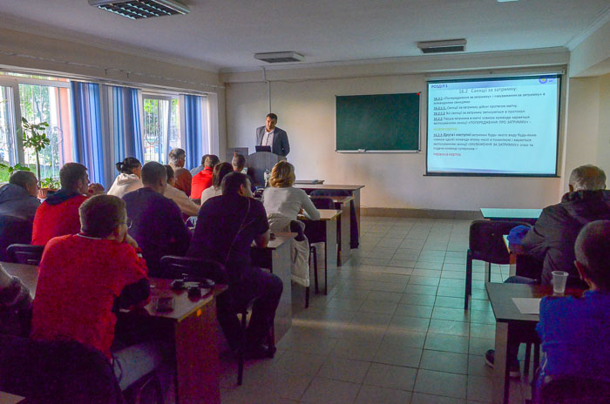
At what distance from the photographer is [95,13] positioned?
16.1ft

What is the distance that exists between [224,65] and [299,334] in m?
6.50

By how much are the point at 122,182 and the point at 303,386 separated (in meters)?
2.49

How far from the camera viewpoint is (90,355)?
1615mm

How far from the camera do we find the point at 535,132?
25.6 ft

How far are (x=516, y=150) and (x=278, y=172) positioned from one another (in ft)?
17.7

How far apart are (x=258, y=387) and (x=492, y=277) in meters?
3.06

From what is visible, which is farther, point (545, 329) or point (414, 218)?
point (414, 218)

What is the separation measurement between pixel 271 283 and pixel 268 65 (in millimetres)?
6473

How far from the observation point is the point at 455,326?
370 centimetres

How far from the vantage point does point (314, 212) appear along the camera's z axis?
13.8ft

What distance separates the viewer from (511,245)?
306 centimetres

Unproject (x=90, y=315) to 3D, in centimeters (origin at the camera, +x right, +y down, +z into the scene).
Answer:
(-82, 43, 181)

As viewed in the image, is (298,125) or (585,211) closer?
(585,211)

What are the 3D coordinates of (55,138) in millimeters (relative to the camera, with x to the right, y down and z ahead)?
(-3439, -882, 6555)

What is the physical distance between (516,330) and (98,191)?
3922mm

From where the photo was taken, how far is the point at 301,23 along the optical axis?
549 centimetres

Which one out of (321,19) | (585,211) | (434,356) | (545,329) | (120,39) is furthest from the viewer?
(120,39)

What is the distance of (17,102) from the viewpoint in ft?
19.3

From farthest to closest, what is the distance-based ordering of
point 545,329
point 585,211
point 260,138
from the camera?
1. point 260,138
2. point 585,211
3. point 545,329

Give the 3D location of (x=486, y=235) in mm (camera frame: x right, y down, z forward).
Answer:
(1457, 269, 3814)

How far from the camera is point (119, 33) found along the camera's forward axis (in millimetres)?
5898
